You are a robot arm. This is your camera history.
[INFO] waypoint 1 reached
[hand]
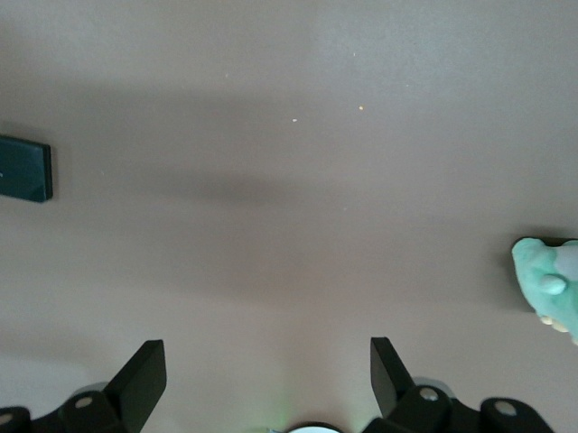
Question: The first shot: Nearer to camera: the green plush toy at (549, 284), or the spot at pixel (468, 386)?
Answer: The green plush toy at (549, 284)

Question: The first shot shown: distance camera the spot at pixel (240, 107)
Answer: About 43.9 centimeters

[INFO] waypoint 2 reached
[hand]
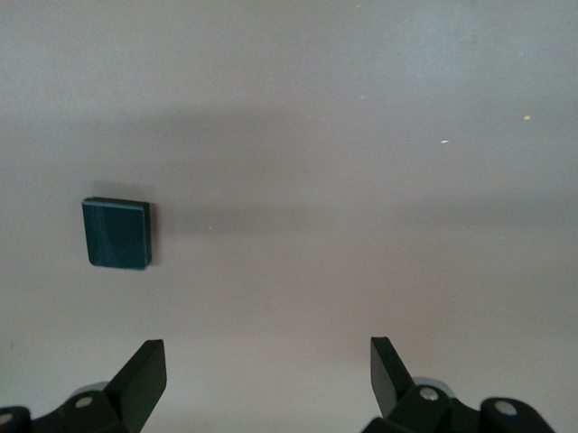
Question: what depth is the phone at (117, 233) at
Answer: About 40.1 centimeters

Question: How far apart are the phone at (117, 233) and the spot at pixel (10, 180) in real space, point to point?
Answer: About 13.8 centimeters

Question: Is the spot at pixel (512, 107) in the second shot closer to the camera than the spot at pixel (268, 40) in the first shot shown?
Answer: Yes

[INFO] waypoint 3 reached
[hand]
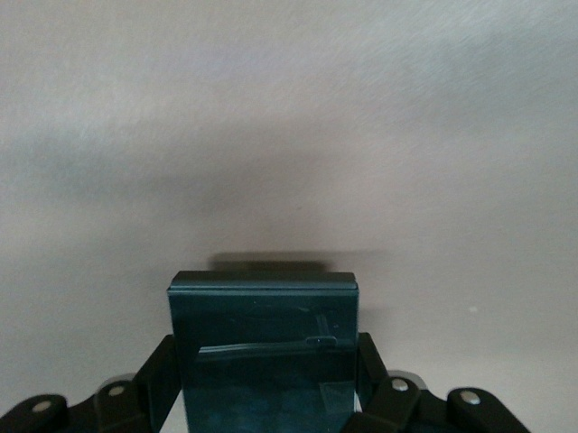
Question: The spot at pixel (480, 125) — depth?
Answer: About 13.7 centimeters

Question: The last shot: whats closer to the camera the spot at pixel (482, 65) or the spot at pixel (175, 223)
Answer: The spot at pixel (482, 65)

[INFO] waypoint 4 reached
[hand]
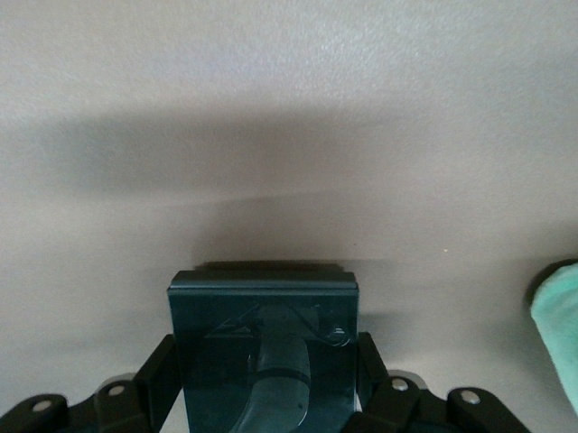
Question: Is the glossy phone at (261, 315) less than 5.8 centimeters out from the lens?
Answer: No

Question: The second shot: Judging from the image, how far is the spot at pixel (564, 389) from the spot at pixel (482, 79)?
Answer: About 43.6 centimeters

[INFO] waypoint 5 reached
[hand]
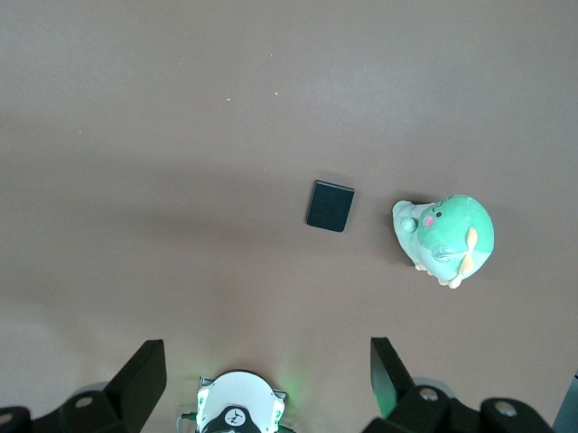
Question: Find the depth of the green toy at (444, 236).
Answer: About 47.8 centimeters

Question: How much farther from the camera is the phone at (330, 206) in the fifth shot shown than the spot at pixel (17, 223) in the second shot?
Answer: 21.7 centimeters

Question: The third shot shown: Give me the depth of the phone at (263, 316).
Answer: About 13.1 centimeters

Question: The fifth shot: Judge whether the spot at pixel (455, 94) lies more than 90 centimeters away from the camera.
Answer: No

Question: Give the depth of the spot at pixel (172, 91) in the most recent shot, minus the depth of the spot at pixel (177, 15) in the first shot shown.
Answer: 20.0 centimeters

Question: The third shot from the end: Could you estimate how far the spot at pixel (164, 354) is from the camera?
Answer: About 13.4 centimeters

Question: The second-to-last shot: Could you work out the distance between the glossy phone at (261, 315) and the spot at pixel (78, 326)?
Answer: About 9.2 centimeters

